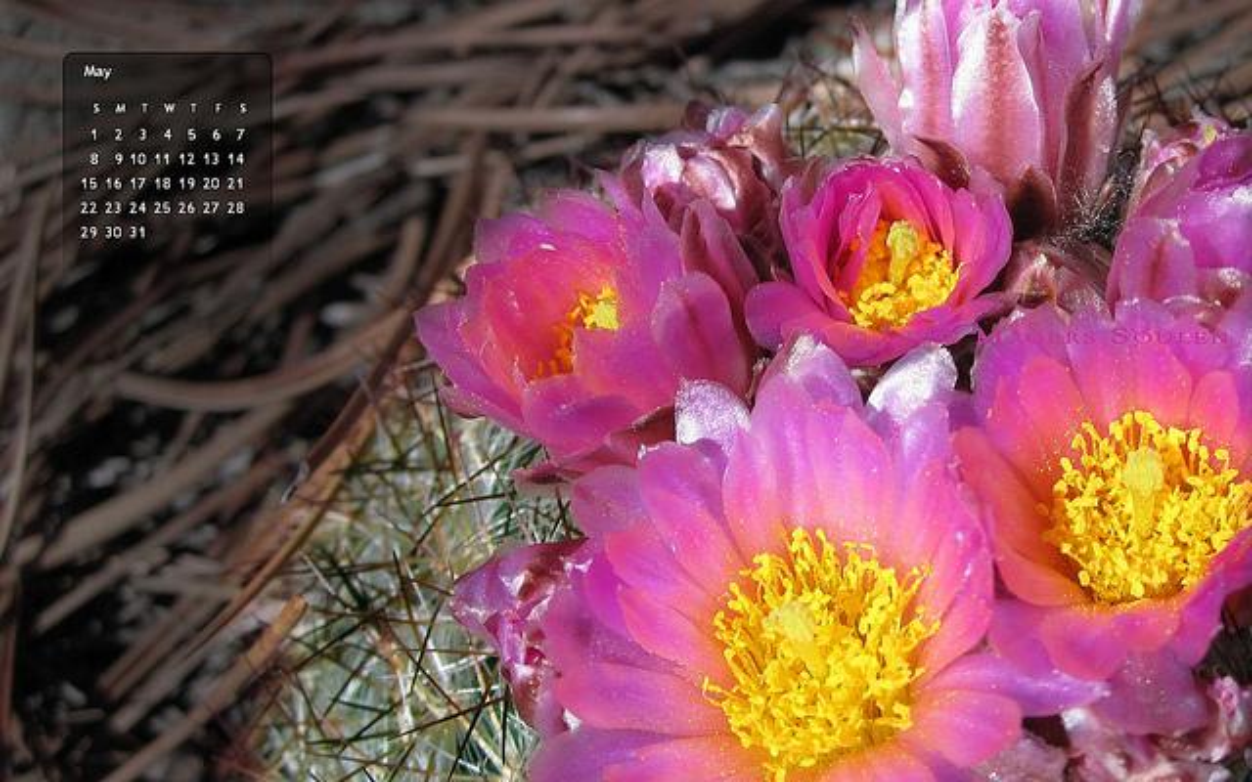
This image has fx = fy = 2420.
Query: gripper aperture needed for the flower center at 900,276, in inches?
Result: 0.4
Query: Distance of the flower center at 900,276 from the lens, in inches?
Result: 9.2
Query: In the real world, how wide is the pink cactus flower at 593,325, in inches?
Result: 1.2
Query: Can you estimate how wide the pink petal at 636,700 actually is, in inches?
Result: 0.2
